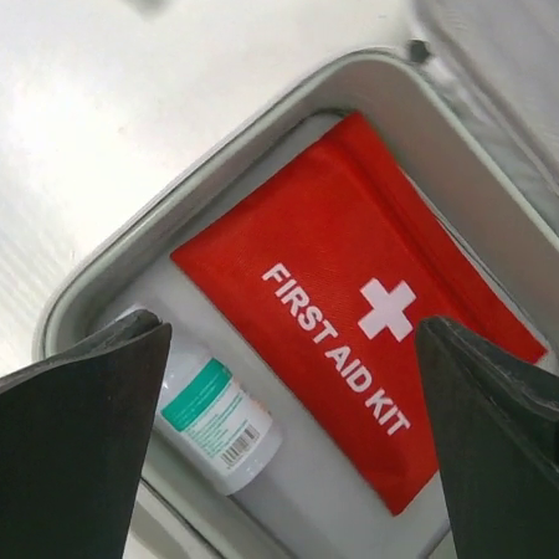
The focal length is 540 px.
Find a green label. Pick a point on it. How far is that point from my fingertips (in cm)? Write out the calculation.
Where the fingertips would meet: pixel (291, 324), depth ≈ 14.9 cm
Green label: pixel (219, 416), depth ≈ 25.4 cm
Ahead = object depth - fingertip depth = 25.4 - 14.9 = 10.5 cm
Right of the fingertips ≈ -3.6 cm
Down from the fingertips ≈ 5.7 cm
Total distance = sqrt(ahead^2 + right^2 + down^2) = sqrt(10.5^2 + (-3.6)^2 + 5.7^2) = 12.5 cm
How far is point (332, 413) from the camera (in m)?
0.290
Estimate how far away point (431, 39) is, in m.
0.254
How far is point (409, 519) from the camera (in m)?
0.313
